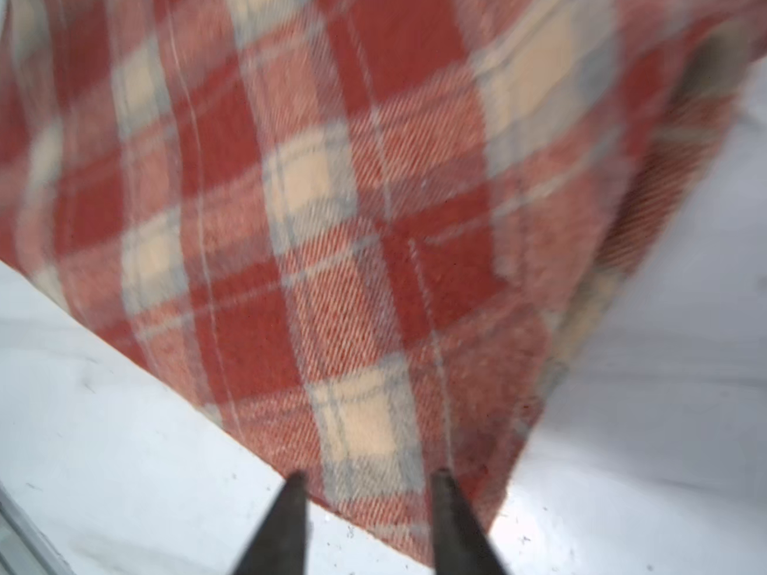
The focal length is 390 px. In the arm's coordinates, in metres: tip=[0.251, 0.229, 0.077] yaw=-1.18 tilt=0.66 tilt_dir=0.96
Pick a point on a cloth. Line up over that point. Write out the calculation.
Cloth: pixel (335, 153)
Going straight down, the gripper lands at: (419, 436)
Gap right in the picture ≈ -0.035 m
Gap up in the picture ≈ 0.099 m
Picture right, in the arm's axes = (cos(yaw), sin(yaw)) = (cos(-1.18), sin(-1.18)) = (0.381, -0.925)
Picture up, in the arm's axes = (-sin(yaw), cos(yaw)) = (0.925, 0.381)
Move = gap right × picture right + gap up × picture up = -0.035 × (0.381, -0.925) + 0.099 × (0.925, 0.381) = (0.078, 0.070) m
New position = tip + move = (0.251, 0.229) + (0.078, 0.070) = (0.329, 0.299) m
Length of the move = √(0.078² + 0.070²) = 0.105 m
Lined up before moving (within 0.02 m)? 0.105 ≥ 0.02, so no
